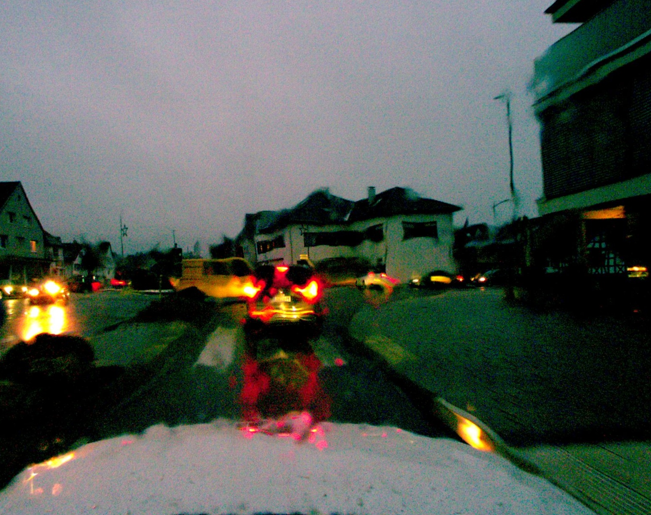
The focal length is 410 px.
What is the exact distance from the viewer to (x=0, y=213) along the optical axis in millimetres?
38710

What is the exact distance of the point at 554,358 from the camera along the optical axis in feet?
21.1

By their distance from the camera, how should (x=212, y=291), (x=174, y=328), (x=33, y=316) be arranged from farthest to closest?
(x=212, y=291) → (x=174, y=328) → (x=33, y=316)

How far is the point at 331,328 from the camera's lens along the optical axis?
10500mm

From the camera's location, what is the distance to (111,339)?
837 cm

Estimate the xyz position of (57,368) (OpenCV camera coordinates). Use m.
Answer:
(-2.91, 1.19, 4.02)

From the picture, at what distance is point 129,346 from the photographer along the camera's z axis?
7487 millimetres

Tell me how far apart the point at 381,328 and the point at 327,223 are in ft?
131

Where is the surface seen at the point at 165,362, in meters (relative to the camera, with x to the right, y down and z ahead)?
(-2.64, 1.70, 6.38)

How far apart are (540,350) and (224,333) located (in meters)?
6.15

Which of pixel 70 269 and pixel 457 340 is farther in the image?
pixel 70 269

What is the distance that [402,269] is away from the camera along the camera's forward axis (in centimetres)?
4378

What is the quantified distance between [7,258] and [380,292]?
125 feet

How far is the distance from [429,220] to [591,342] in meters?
38.1

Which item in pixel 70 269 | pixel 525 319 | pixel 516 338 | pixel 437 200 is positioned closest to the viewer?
pixel 516 338

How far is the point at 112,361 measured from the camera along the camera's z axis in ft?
20.3

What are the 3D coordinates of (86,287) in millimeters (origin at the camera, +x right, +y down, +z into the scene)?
(-21527, 2612, 33871)

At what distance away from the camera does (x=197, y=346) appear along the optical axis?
776cm

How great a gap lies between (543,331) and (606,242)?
589 centimetres

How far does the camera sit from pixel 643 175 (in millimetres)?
11017

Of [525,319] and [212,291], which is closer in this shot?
[525,319]

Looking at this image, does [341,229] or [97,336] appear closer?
[97,336]

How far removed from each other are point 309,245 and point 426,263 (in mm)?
13149
